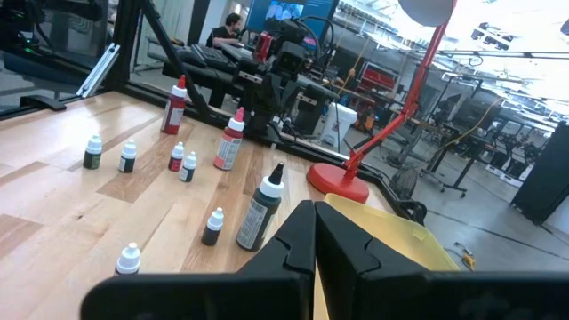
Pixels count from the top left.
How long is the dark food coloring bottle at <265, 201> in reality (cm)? It comes to about 11.8cm.
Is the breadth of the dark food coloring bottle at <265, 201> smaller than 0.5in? No
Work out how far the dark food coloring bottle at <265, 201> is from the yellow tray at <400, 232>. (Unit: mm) It's about 262mm.
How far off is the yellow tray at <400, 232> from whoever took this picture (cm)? Depth: 47.2cm.
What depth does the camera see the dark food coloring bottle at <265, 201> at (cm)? 33.7cm, roughly.
